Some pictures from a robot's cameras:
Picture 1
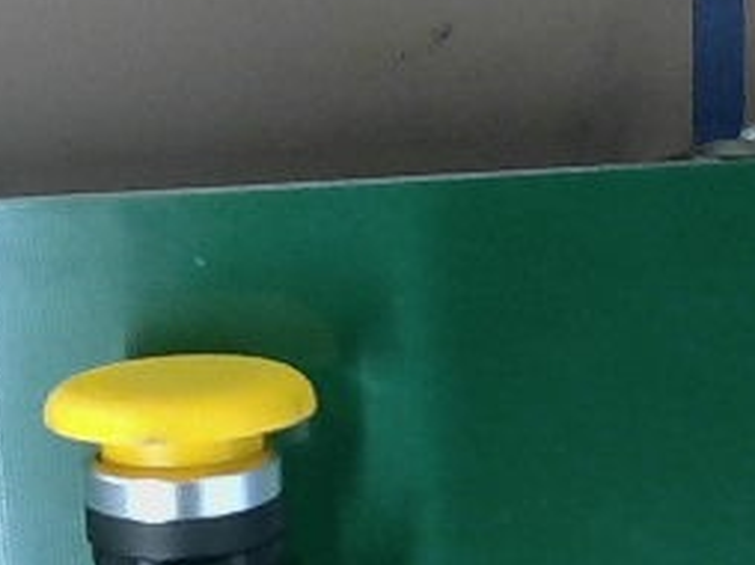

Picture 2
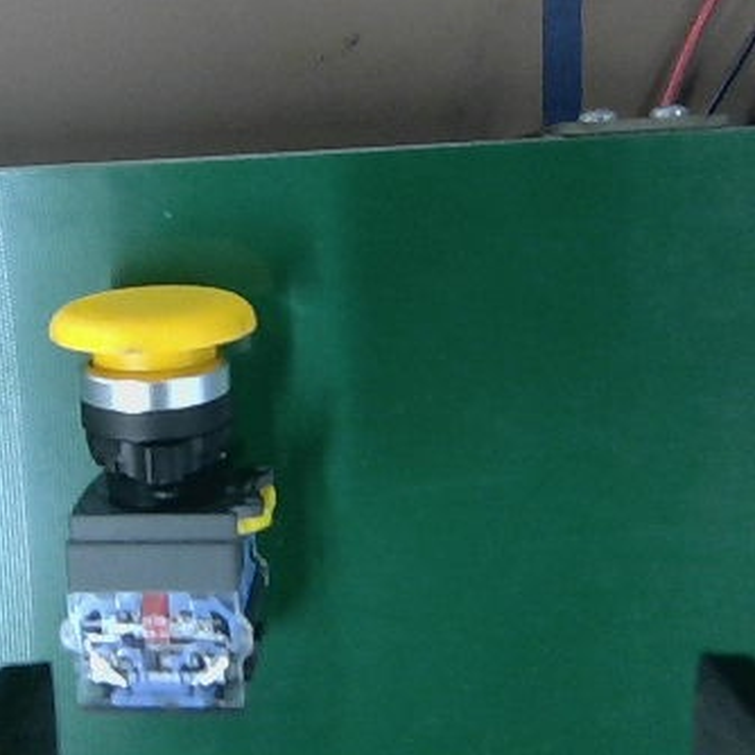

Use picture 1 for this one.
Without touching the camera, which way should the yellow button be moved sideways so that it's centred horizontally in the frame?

Right

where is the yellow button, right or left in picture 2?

Left

